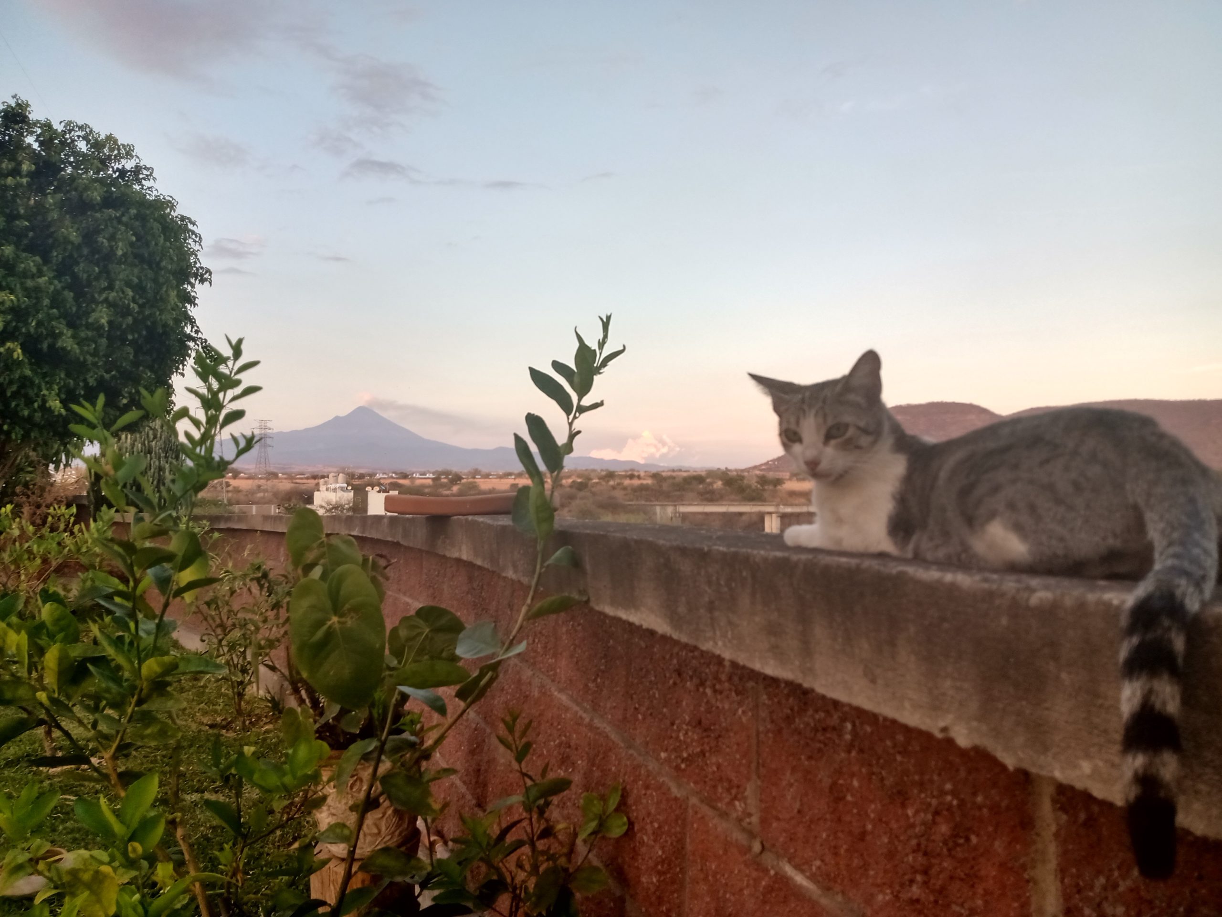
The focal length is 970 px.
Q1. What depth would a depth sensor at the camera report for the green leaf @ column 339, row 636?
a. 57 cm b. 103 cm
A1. a

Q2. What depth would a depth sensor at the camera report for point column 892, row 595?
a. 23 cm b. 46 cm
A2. b

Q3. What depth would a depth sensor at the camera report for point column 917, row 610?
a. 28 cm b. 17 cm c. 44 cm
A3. c

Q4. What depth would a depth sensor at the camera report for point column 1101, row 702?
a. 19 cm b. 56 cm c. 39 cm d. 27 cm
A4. c

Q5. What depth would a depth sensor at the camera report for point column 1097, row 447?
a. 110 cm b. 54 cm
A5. b

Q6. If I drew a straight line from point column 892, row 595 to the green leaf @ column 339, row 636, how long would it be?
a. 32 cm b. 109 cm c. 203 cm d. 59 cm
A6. a

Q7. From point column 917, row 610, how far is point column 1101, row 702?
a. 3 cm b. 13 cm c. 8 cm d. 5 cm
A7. c

